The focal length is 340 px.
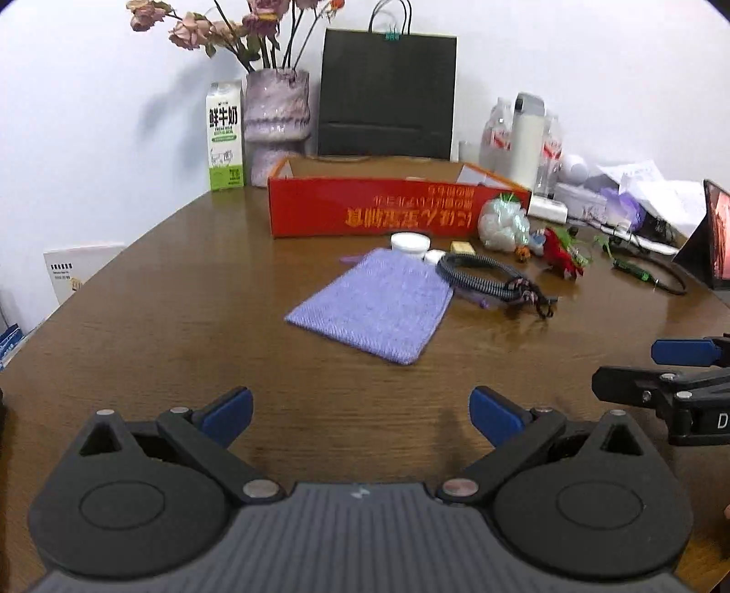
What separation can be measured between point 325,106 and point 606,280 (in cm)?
54.9

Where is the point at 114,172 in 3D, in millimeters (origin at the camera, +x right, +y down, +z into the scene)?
(-673, -361, 693)

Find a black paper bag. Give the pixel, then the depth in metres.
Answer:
(387,91), 0.550 metres

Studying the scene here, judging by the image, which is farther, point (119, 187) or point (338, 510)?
point (119, 187)

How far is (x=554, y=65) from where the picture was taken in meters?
0.573

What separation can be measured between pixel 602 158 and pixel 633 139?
14.2 cm

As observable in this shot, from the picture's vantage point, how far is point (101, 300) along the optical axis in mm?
262

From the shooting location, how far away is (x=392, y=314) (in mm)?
250

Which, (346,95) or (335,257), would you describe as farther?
(346,95)

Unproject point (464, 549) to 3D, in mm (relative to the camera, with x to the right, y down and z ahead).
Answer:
(16, 39, 42)

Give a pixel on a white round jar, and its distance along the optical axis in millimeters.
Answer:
[409, 243], 343 millimeters

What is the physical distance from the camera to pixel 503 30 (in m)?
0.540

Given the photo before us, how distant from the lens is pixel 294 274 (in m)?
0.311

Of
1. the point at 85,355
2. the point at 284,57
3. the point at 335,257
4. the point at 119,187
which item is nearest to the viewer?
the point at 85,355

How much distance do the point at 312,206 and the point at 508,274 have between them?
0.224 metres

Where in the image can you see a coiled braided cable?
(483, 273)

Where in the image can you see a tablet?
(716, 237)

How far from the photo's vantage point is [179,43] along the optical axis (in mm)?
384

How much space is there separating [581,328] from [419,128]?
1.622 feet

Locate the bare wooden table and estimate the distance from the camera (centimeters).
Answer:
(182, 319), 24.3 centimeters

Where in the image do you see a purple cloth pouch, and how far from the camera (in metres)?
(372, 304), 0.260 metres

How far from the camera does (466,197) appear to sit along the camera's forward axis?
384mm

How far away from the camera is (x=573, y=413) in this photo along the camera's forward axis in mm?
171
